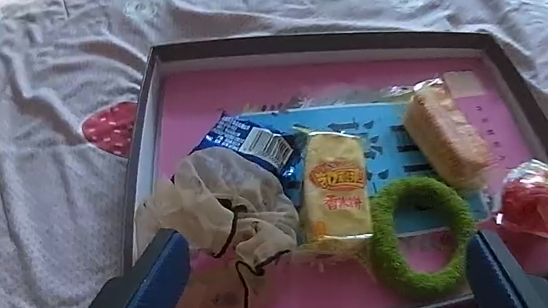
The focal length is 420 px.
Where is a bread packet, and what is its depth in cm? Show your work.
Location: (444, 132)
Edge pixels: (413, 91), (482, 188)
Size in pixels = sqrt((482 - 413)^2 + (188 - 91)^2) = 119 px
Real size: about 8.7 cm
Distance from the camera = focal length * real size / size in pixels = 420 * 8.7 / 119 = 30.7 cm
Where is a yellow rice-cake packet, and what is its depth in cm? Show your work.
Location: (333, 194)
Edge pixels: (302, 189), (366, 183)
Size in pixels = sqrt((366 - 302)^2 + (189 - 183)^2) = 64 px
Real size: about 3.9 cm
Distance from the camera = focal length * real size / size in pixels = 420 * 3.9 / 64 = 25.6 cm
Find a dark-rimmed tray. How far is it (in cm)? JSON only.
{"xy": [325, 43], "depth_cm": 35.4}
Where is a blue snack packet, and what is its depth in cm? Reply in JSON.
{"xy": [248, 141], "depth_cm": 27.2}
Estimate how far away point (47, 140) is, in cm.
28.1
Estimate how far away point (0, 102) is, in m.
0.296
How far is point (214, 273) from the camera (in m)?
0.206
